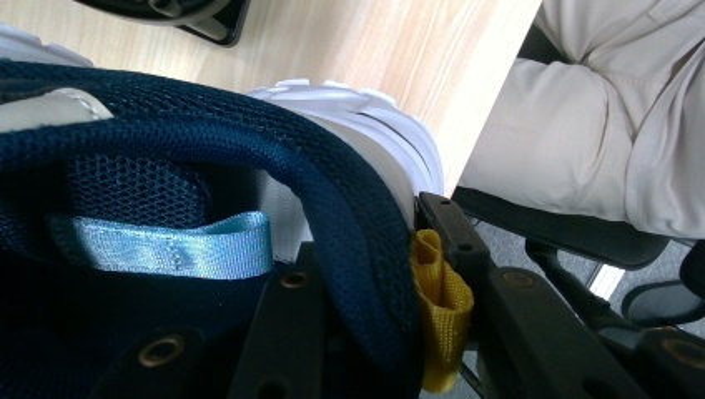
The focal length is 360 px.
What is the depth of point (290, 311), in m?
0.065
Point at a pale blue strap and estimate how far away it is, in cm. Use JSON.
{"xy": [221, 251], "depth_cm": 9.1}
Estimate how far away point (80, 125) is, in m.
0.069
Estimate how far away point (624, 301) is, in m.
1.188
